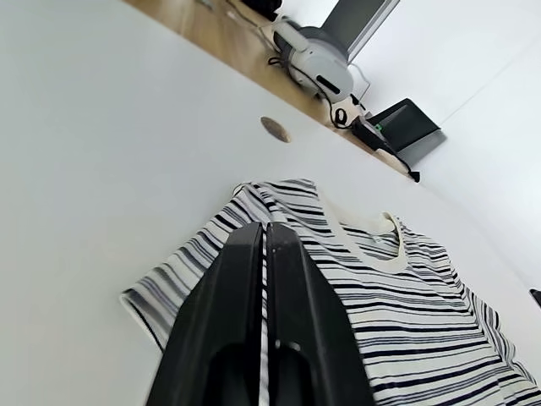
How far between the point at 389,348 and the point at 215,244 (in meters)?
0.152

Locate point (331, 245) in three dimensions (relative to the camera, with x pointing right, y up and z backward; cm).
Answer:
(5.5, -2.7, -23.9)

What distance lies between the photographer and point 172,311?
0.407 ft

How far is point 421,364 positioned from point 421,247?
201mm

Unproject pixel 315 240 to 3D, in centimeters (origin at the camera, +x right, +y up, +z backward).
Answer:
(3.9, -2.2, -23.0)

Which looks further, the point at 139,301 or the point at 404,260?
the point at 404,260

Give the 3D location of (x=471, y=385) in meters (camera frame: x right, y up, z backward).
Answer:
(0.175, -0.148, -0.223)

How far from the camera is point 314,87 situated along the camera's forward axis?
1.913 feet

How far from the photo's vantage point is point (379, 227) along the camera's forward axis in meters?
0.329

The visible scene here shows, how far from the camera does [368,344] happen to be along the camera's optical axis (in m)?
0.184

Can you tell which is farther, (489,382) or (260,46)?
(260,46)

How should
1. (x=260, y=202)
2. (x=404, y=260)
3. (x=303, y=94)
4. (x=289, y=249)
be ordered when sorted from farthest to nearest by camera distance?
(x=303, y=94) → (x=404, y=260) → (x=260, y=202) → (x=289, y=249)

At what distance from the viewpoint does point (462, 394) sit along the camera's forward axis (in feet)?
0.684

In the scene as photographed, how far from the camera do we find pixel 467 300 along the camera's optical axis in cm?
33.3

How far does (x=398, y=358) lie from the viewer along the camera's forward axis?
194 mm

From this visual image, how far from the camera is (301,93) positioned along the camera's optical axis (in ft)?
1.776

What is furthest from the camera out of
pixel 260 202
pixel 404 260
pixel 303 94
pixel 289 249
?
pixel 303 94

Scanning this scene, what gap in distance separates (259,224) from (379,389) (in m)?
0.152

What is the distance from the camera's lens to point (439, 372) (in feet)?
0.687

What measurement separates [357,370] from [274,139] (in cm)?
30.2

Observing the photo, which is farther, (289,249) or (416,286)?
(416,286)

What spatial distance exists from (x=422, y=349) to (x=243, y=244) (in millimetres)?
222

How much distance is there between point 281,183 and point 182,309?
205mm
